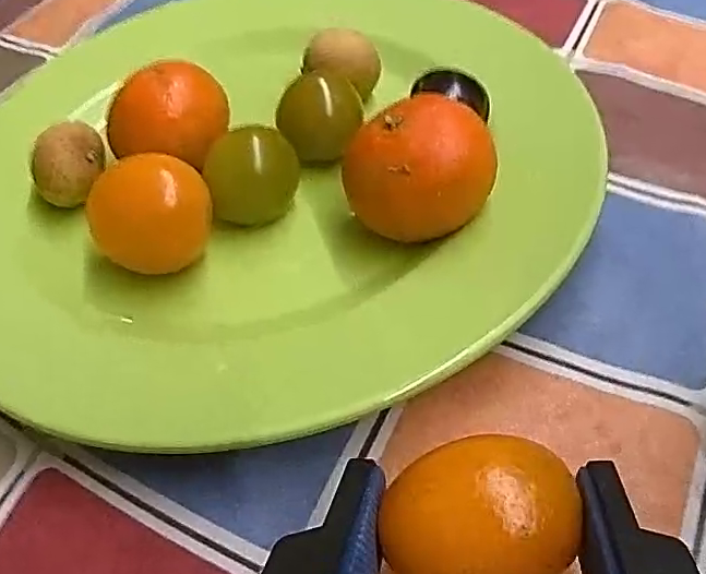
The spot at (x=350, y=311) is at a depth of 16.1 cm.
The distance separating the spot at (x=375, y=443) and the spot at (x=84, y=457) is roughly 7.2 cm.
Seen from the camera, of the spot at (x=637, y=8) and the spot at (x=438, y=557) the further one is the spot at (x=637, y=8).
